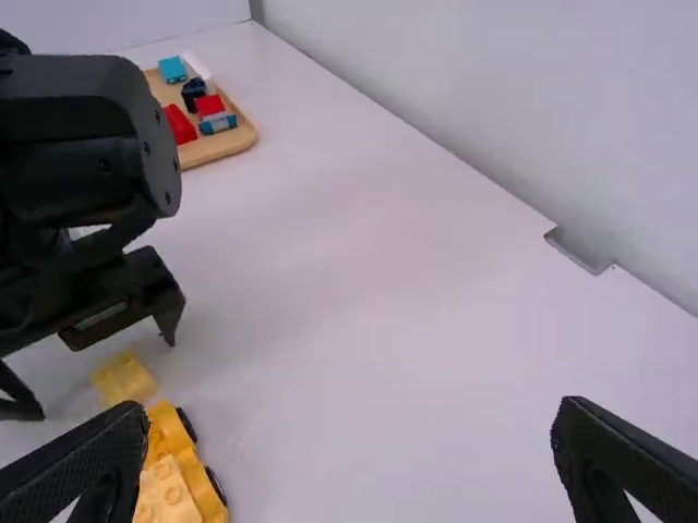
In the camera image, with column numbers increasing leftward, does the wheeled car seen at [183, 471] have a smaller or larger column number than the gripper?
larger
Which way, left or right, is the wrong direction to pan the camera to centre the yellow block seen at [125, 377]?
right
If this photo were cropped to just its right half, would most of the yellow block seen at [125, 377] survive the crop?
no
